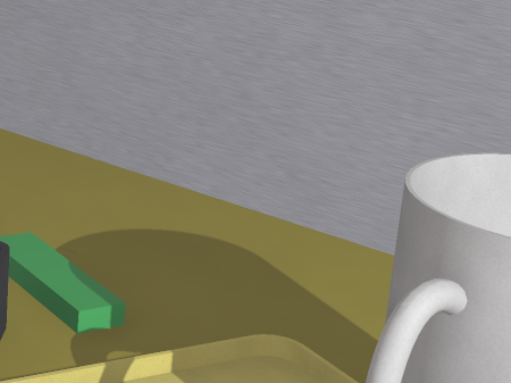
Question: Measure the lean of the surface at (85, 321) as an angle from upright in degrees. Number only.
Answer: 0

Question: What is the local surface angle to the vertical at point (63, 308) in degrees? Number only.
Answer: 1

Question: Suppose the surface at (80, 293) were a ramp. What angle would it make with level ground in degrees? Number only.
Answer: 0

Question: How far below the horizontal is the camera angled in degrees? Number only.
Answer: 18

